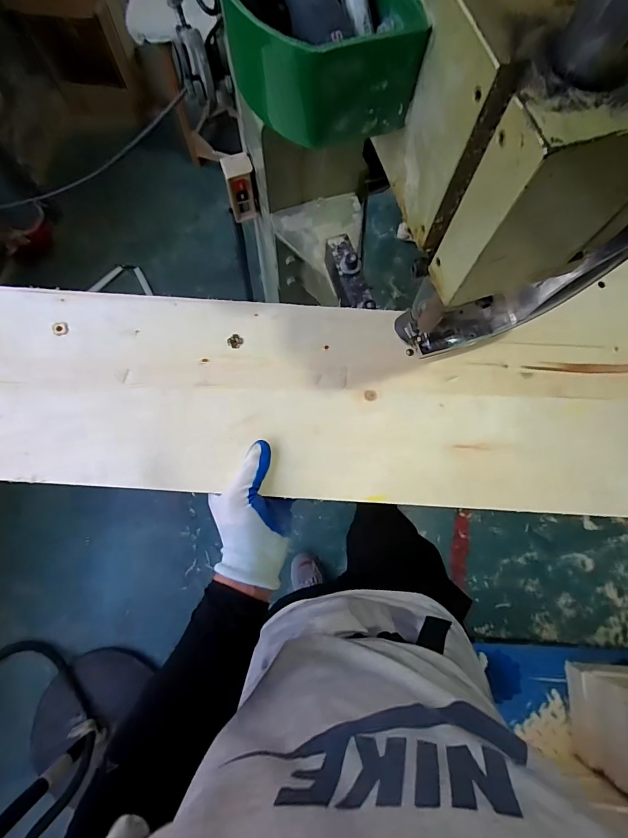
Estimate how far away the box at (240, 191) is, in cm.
73.5
